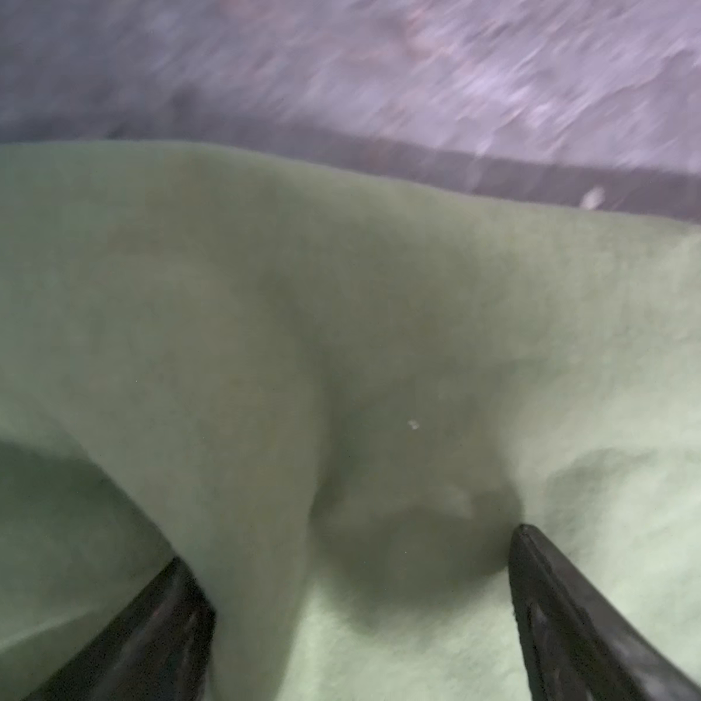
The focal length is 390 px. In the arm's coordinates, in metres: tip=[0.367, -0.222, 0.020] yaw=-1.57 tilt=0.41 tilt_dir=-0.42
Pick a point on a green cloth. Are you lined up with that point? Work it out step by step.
Green cloth: pixel (437, 366)
Where the gripper would land: (364, 565)
Error right in the picture ≈ 0.017 m
Error up in the picture ≈ 0.045 m
Picture right, in the arm's axes = (cos(yaw), sin(yaw)) = (cos(-1.57), sin(-1.57)) = (0.001, -1.000)
Picture up, in the arm's axes = (-sin(yaw), cos(yaw)) = (1.000, 0.001)
Move = error right × picture right + error up × picture up = 0.017 × (0.001, -1.000) + 0.045 × (1.000, 0.001) = (0.045, -0.017) m
Target = tip + move = (0.367, -0.222) + (0.045, -0.017) = (0.412, -0.239) m
Length of the move = √(0.045² + (-0.017)²) = 0.048 m
Lined up (within 0.02 m)? 0.048 ≥ 0.02, so no
